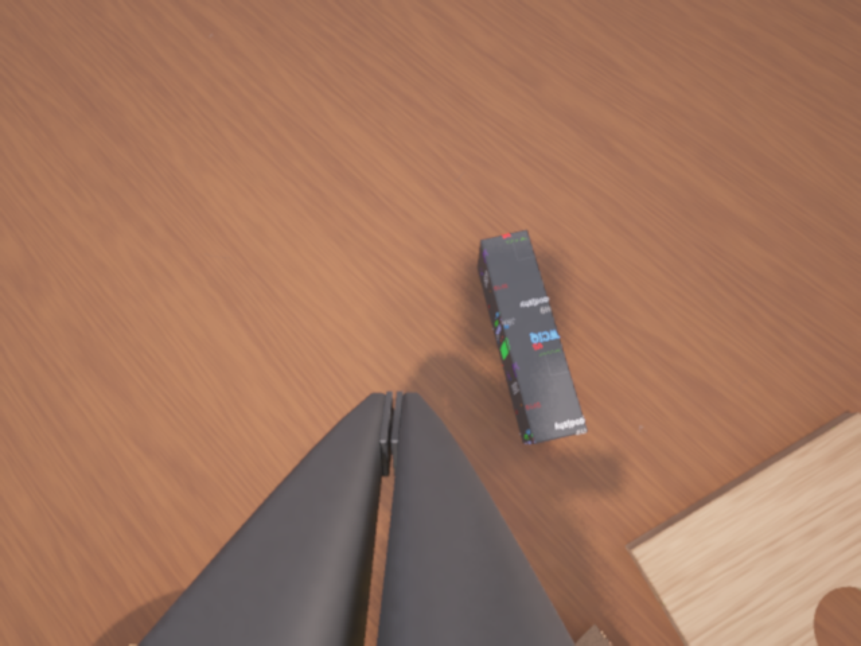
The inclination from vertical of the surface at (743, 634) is 90°.
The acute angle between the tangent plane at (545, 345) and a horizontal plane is 0°.
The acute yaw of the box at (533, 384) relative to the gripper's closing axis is 78°.
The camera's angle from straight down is 15°.
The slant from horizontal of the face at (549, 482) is 0°.
